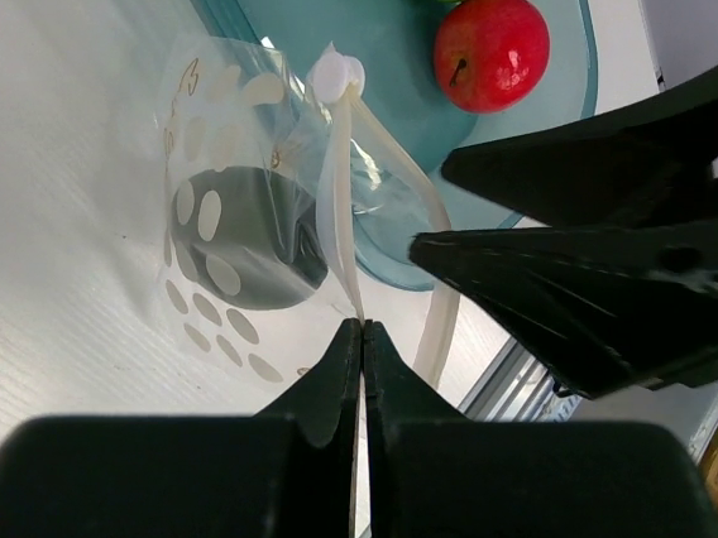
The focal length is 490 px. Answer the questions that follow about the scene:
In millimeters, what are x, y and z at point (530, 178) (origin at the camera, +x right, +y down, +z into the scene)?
(65, -35, 186)

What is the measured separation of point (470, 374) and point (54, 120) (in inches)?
15.12

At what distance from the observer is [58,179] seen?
0.255 metres

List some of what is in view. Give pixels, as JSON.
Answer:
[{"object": "zipper", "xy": [338, 200]}]

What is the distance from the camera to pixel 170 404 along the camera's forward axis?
31.1 centimetres

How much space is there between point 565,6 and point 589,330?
0.931 ft

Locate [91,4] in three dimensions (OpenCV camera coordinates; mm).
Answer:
(-134, -133, 248)

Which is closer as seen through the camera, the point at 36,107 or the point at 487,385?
the point at 36,107

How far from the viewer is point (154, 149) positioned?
0.277 meters

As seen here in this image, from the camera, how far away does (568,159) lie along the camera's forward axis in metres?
0.175

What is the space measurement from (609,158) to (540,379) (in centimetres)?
41.3

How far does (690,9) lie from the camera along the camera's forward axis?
55.5 centimetres

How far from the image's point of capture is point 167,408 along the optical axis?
1.019 ft

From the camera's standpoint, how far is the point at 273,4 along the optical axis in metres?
0.298

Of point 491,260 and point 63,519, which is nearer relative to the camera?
point 63,519

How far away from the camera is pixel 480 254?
15.2 cm

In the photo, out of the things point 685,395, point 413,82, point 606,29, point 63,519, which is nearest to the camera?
point 63,519

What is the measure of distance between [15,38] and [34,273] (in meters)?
0.114
